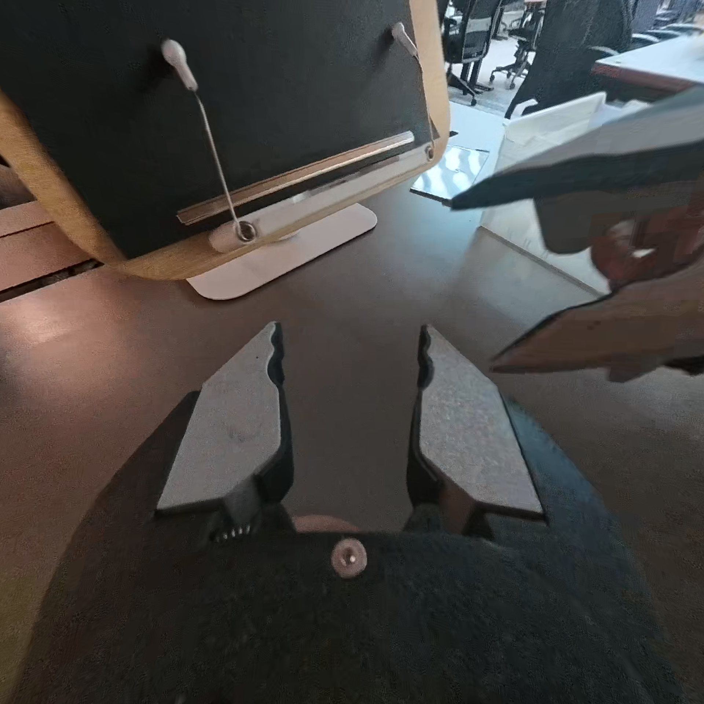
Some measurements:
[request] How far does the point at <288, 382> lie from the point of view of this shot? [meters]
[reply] 0.223 meters
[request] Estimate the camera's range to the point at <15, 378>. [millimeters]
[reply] 215 millimeters
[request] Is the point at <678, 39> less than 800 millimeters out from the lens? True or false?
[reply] false
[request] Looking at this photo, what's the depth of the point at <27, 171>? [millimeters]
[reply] 133 millimeters
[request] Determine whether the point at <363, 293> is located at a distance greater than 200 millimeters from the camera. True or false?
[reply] true
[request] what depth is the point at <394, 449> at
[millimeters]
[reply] 197 millimeters
